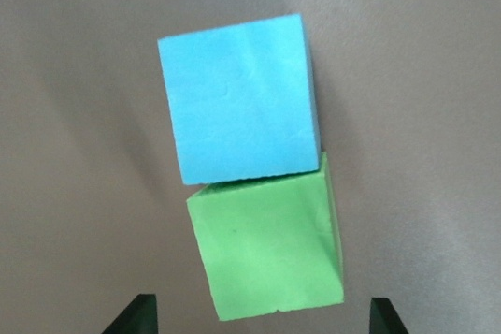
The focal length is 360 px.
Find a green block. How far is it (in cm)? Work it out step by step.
Pixel: (268, 238)
Endpoints: (256, 180), (292, 309)
Size in the image = sqrt((292 - 256)**2 + (309 - 180)**2) = 134 px
Real size ~ 6.1 cm
Depth = focal length * real size / size in the image = 360 * 6.1 / 134 = 16.4 cm
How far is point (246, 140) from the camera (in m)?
0.149
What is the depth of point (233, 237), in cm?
15.8
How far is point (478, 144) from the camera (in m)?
0.196
